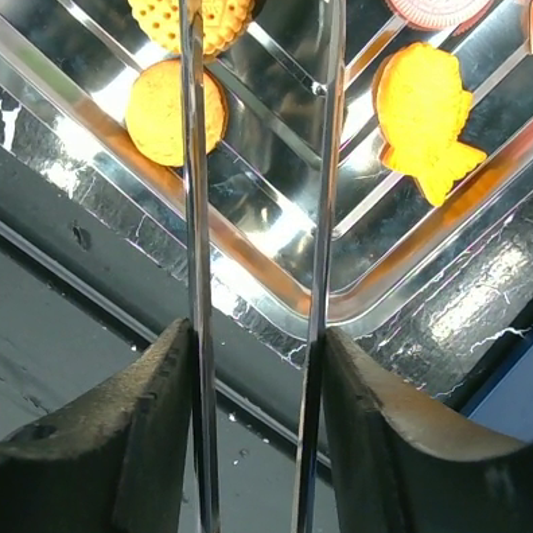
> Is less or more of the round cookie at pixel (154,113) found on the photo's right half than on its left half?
less
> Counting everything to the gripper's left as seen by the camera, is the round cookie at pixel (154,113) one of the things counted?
yes
